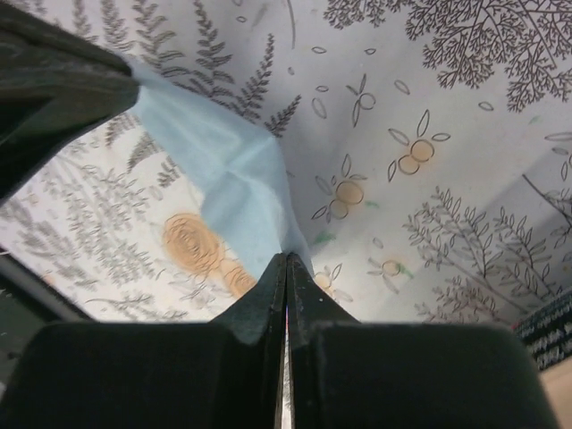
**So which is further, the surface at (x=224, y=104) or the surface at (x=34, y=194)?**
surface at (x=34, y=194)

**So which is further, the surface at (x=249, y=118) or the surface at (x=457, y=78)?**
surface at (x=249, y=118)

**Distance of the surface at (x=408, y=160) from the lens? Report lengths in millimetres. A rough figure will do. Leave out the unit.**
152

